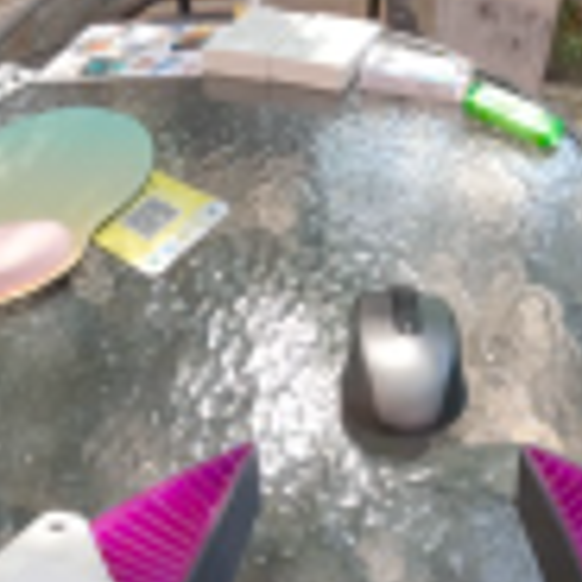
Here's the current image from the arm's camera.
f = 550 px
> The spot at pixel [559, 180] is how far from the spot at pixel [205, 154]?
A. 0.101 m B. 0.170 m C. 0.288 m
C.
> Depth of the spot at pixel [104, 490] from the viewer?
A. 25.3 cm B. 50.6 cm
A.
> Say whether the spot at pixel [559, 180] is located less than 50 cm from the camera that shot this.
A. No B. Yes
B.
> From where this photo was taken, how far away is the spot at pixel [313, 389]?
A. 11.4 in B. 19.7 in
A.
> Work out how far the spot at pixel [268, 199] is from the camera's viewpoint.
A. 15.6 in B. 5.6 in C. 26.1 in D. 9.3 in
A.
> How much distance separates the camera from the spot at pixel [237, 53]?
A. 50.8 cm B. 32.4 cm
A.
